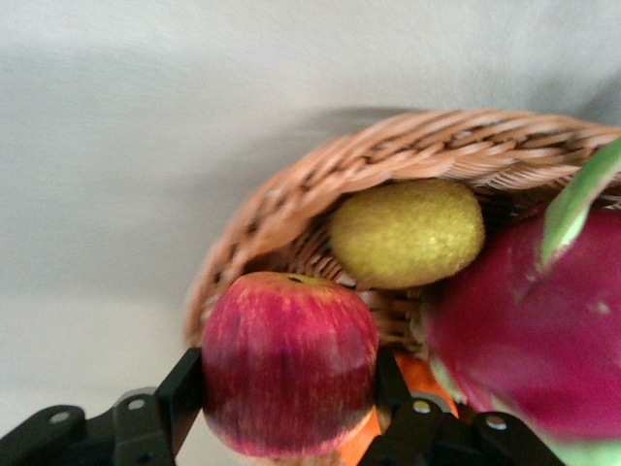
- Assuming the lens faces south, is the yellow-green fruit at x=408, y=233 west or east of the apple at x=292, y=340?
A. east
B. west
- B. west
- If the apple and the yellow-green fruit at x=408, y=233 swapped places, which one would move rightward in the picture, the apple or the yellow-green fruit at x=408, y=233?
A. the apple
B. the yellow-green fruit
- A. the apple
- Using top-left origin pixel coordinates, which of the apple or the yellow-green fruit at x=408, y=233 has the minimum vertical coordinate?
A. the yellow-green fruit
B. the apple
- A. the yellow-green fruit
